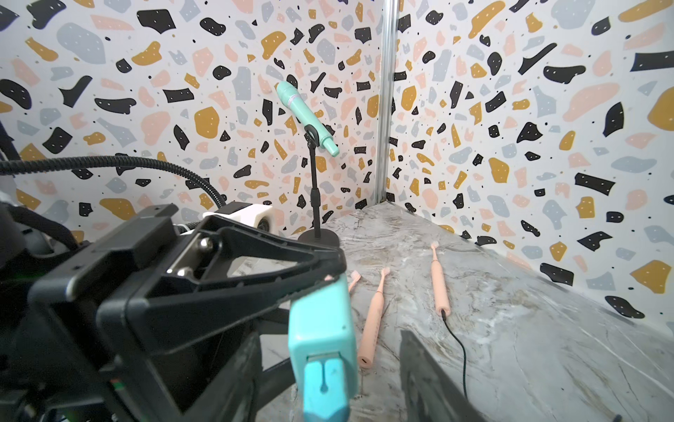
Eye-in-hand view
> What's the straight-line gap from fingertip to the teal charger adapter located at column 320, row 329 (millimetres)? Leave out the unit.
14
